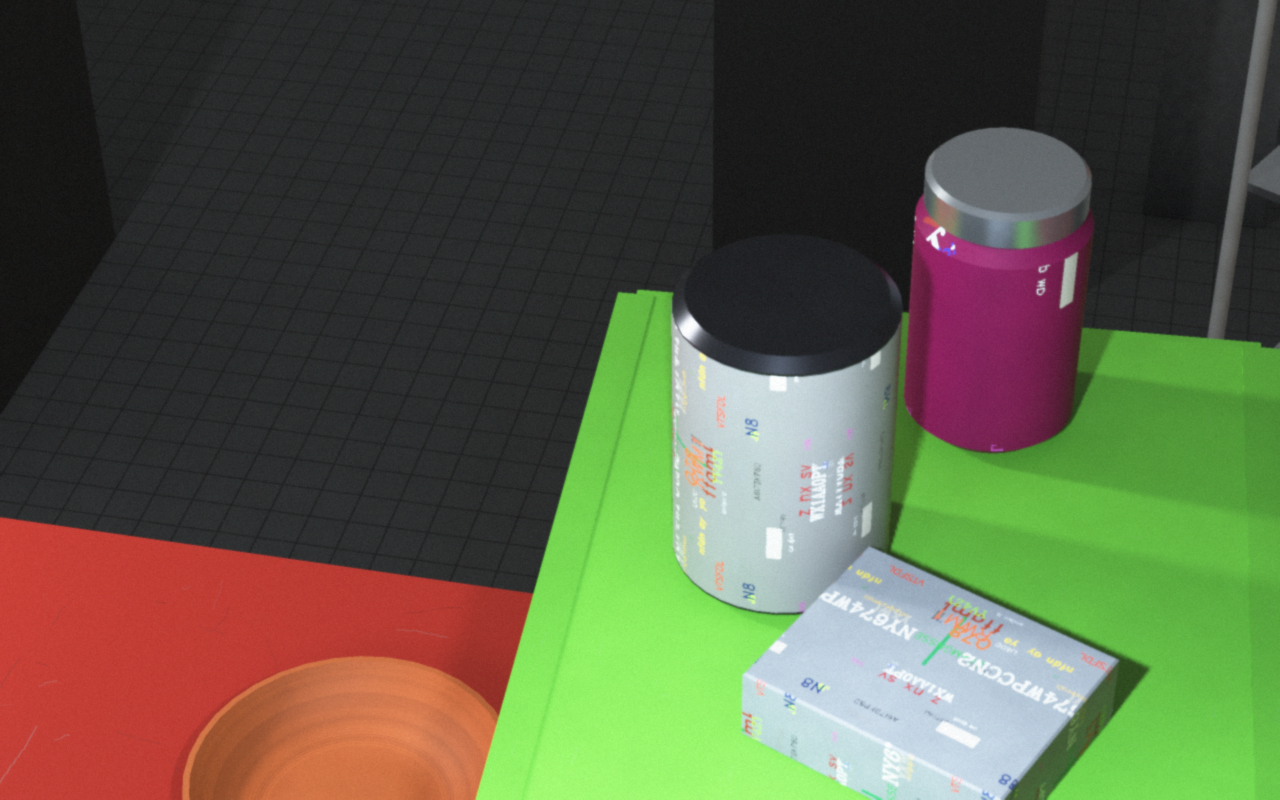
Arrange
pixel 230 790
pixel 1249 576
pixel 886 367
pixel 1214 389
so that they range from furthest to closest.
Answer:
pixel 230 790 > pixel 1214 389 > pixel 1249 576 > pixel 886 367

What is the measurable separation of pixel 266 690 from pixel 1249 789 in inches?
21.80

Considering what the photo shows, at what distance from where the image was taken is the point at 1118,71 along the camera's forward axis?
326.0 centimetres

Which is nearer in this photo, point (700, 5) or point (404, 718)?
point (404, 718)

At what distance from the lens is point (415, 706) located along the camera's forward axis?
1.241 m

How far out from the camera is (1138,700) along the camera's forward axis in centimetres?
85.0

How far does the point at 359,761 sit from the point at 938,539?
0.414m

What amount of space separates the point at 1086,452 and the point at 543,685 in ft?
0.738

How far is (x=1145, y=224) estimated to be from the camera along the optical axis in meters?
3.002

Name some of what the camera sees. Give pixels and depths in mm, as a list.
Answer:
- jar (998, 289): 895 mm

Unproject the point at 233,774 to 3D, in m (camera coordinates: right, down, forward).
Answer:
(-0.187, 0.173, 1.212)

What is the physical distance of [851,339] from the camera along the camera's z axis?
0.821m

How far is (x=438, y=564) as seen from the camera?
256.7 cm

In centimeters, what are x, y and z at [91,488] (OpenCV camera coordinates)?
(-55.6, 9.0, 266.2)

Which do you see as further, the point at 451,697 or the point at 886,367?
the point at 451,697

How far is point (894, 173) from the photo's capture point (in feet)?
8.969

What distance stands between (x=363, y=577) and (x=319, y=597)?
2.6 cm

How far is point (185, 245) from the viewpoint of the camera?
2.993 m
